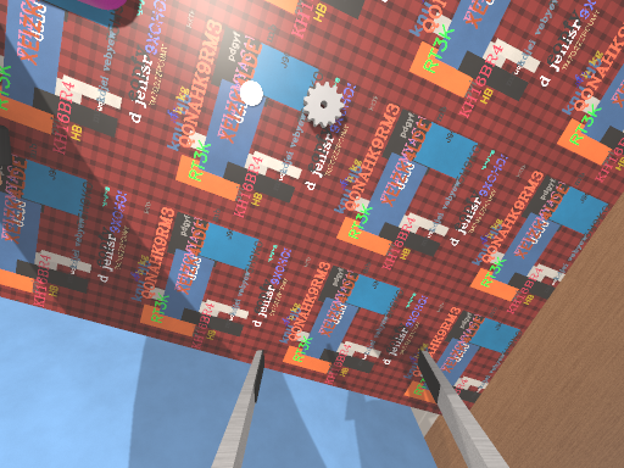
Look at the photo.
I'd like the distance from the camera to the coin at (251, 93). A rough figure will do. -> Depth: 26 cm.
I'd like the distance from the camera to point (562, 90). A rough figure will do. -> Estimated at 28 cm.
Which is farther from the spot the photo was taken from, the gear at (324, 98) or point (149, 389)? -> Point (149, 389) is the more distant one.
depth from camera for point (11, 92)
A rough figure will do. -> Its depth is about 25 cm.
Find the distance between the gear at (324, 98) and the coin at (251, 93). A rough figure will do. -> About 7 cm, straight-line.
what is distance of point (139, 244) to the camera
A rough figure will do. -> The camera is 30 cm from point (139, 244).
